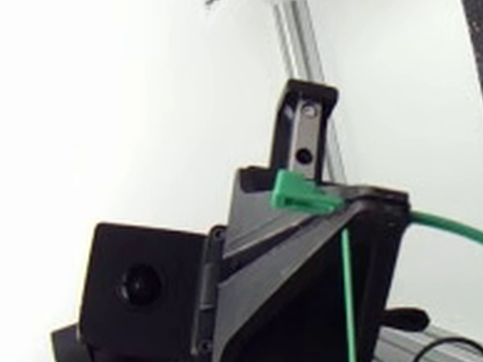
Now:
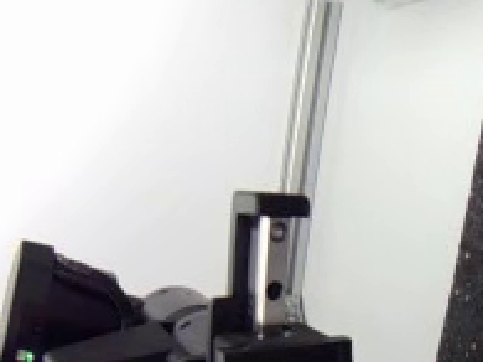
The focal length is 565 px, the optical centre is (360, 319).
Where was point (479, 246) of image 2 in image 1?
out of view
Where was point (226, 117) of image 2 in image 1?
[238, 141]
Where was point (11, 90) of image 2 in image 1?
[30, 180]
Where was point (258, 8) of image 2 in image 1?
[233, 25]
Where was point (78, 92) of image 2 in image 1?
[93, 163]
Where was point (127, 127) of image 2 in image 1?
[150, 179]
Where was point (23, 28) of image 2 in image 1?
[22, 121]
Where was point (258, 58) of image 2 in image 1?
[247, 79]
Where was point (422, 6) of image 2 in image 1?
out of view
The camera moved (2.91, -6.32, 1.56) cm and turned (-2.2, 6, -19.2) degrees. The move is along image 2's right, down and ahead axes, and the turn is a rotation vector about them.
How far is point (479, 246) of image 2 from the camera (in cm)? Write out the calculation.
In image 1: out of view, so can't triangulate
Depth by eye ≈ 44.2 cm
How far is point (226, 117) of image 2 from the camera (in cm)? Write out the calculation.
In image 1: (238, 141)
Lens distortion: too large to triangulate
Depth by eye ≈ 71.5 cm
